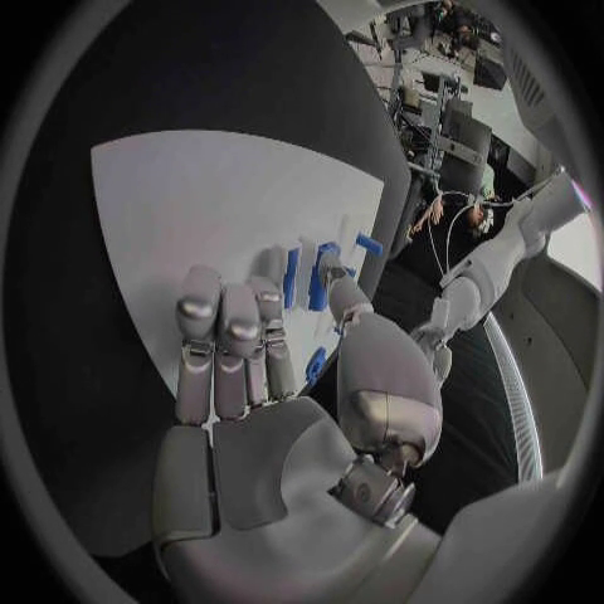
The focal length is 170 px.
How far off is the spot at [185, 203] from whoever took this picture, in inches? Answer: 2.8 inches
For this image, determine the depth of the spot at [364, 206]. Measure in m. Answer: 0.242 metres
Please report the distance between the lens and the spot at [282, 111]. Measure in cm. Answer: 8.9 centimetres
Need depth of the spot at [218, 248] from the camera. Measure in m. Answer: 0.098 metres
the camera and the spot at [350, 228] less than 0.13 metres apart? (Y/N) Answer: N
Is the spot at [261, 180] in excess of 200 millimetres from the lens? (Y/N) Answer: N
